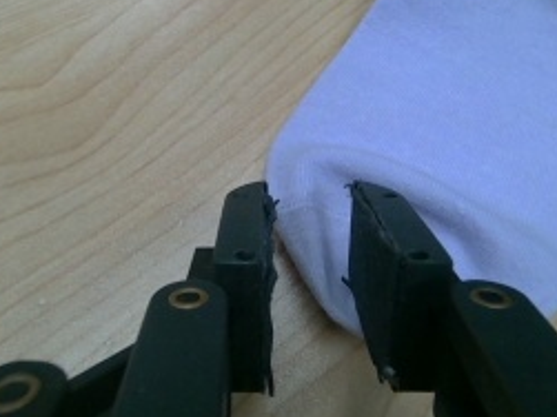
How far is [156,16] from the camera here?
15.0 centimetres

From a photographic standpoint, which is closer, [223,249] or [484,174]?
[223,249]

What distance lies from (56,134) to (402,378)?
0.105 metres

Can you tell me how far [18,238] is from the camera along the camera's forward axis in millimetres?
113

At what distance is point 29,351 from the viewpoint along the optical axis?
10.3 centimetres

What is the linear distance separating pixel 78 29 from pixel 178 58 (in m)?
0.033

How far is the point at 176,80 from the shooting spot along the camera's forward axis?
0.456 feet

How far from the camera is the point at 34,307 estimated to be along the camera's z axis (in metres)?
0.107

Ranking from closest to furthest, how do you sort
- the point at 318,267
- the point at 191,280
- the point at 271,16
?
the point at 191,280 → the point at 318,267 → the point at 271,16

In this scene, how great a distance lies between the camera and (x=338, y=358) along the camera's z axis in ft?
0.359

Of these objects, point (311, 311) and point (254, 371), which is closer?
point (254, 371)

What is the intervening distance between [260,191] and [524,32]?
0.120m

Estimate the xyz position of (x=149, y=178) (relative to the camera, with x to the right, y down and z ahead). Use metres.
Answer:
(-0.034, -0.008, 0.124)

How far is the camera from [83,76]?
5.37 inches

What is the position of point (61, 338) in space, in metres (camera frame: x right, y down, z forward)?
(-0.048, 0.029, 0.105)

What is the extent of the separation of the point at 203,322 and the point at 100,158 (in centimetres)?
7.6

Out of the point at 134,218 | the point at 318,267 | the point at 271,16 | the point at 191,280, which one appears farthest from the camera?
the point at 271,16

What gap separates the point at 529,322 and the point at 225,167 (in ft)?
0.272

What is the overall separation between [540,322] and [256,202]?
0.049 m

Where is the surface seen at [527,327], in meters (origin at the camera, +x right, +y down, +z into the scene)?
(0.032, 0.016, 0.065)

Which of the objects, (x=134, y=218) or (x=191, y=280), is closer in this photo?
(x=191, y=280)

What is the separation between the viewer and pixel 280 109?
138 millimetres

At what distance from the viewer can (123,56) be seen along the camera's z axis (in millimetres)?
141
